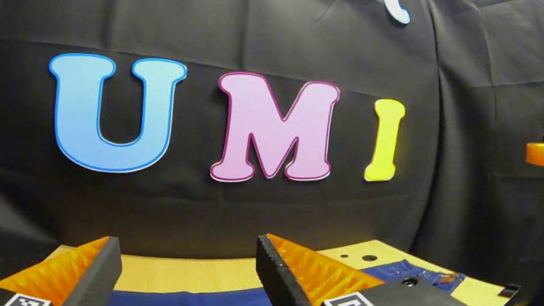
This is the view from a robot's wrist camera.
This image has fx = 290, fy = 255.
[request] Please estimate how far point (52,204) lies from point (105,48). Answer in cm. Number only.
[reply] 47.7
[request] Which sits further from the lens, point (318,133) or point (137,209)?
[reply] point (318,133)
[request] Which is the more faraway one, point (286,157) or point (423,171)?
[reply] point (423,171)
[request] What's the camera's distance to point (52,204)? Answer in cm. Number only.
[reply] 55.0
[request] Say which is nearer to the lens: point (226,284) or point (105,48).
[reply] point (105,48)
